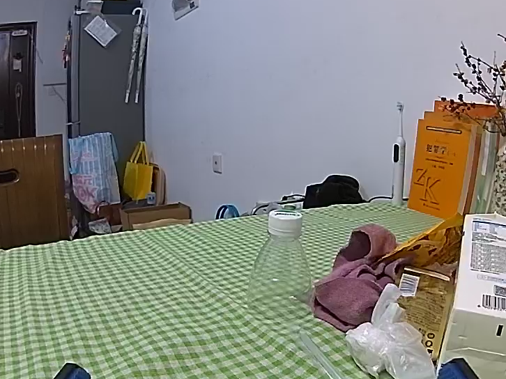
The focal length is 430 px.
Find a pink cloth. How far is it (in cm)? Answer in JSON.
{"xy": [346, 295], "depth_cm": 37.2}
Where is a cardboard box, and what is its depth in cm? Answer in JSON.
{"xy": [497, 317], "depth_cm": 24.9}
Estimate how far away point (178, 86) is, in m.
2.357
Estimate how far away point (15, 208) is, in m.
1.083
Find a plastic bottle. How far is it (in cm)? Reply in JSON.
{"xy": [281, 272], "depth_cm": 39.9}
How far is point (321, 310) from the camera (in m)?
0.402
